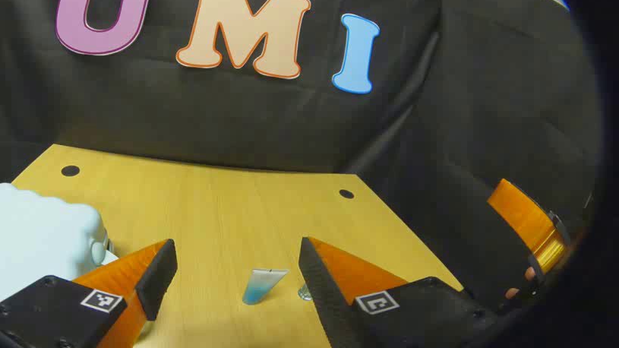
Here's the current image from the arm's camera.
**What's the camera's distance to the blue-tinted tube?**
311 millimeters

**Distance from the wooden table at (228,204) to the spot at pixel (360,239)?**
357 millimeters

